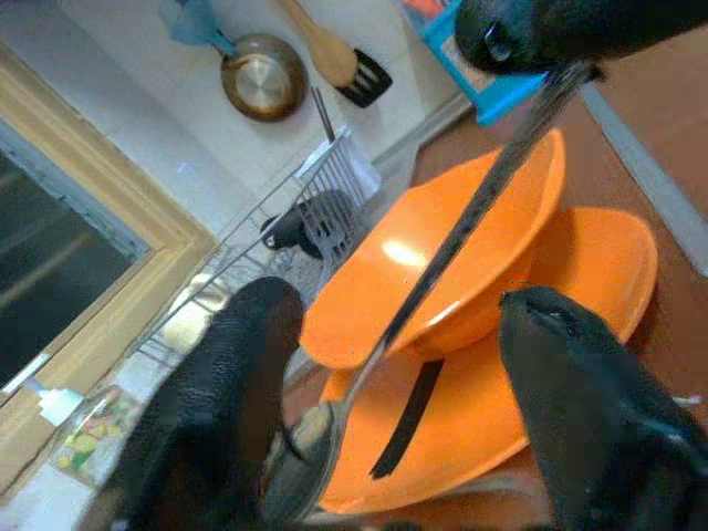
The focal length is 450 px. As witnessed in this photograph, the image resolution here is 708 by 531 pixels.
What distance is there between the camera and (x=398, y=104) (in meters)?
0.75

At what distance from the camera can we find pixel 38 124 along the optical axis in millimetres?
661

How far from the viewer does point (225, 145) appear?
2.813 ft

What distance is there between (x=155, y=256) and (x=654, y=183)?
703 millimetres

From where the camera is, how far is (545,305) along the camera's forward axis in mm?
86

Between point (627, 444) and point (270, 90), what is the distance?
0.77m

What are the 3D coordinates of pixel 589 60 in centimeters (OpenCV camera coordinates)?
(3.7, -3.2, 7.0)

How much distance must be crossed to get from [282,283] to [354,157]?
1.810 ft

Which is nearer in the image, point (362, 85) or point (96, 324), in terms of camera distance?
point (96, 324)

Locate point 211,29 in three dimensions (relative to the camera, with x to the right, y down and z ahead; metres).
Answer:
(-0.228, -0.369, 0.693)

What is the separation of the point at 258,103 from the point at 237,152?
136 mm

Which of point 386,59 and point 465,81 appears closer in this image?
point 465,81

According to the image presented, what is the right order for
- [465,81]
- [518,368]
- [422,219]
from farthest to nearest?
[465,81] > [422,219] > [518,368]

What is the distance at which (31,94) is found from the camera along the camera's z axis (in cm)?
65.1

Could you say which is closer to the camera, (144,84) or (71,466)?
(71,466)

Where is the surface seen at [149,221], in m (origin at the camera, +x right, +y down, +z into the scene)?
(-0.346, -0.071, 0.738)

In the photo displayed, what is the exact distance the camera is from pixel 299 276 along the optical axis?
563mm

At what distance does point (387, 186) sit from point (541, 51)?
1.936ft

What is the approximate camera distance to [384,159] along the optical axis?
0.77 m

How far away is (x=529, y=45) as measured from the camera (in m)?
0.08

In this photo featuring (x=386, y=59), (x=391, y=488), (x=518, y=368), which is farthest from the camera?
(x=386, y=59)

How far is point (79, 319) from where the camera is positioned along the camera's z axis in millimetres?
621

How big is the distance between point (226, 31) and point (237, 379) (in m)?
0.79
